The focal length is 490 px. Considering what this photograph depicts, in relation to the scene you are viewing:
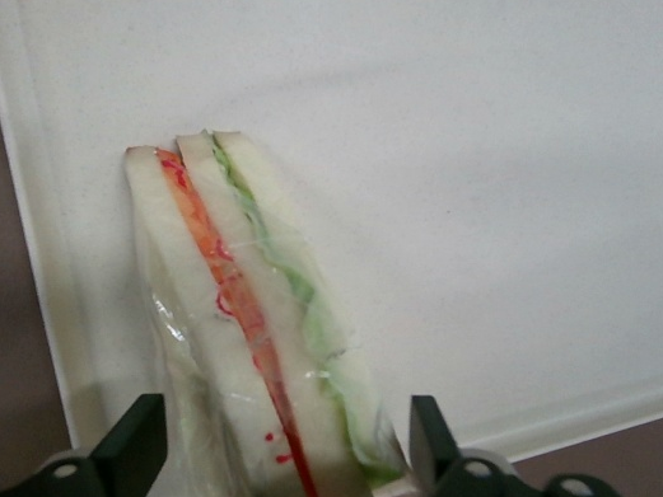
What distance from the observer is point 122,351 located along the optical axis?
20.2 cm

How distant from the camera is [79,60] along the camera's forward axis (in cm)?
18.5

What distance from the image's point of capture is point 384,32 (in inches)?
8.45

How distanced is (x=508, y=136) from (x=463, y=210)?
0.136 feet

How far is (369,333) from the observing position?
0.231 metres

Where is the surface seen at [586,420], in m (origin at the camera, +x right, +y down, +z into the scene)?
(0.140, 0.095, 0.270)

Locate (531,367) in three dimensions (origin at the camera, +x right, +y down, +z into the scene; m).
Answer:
(0.105, 0.063, 0.257)

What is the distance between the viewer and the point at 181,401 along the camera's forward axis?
0.152 meters

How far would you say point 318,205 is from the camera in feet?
0.710

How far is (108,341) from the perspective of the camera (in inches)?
7.88

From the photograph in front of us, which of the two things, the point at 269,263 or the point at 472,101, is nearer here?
the point at 269,263

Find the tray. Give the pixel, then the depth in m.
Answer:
(490, 131), 0.234 m

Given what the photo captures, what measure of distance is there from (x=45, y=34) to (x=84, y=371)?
13.1 centimetres

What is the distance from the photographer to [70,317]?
0.195 m

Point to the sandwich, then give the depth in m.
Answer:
(255, 348), 0.142 m

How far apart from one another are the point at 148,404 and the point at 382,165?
13.8cm

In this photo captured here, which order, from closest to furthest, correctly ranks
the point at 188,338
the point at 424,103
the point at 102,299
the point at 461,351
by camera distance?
the point at 188,338 → the point at 102,299 → the point at 424,103 → the point at 461,351

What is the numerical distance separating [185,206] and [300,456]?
9.5 cm

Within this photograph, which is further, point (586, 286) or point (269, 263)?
point (586, 286)
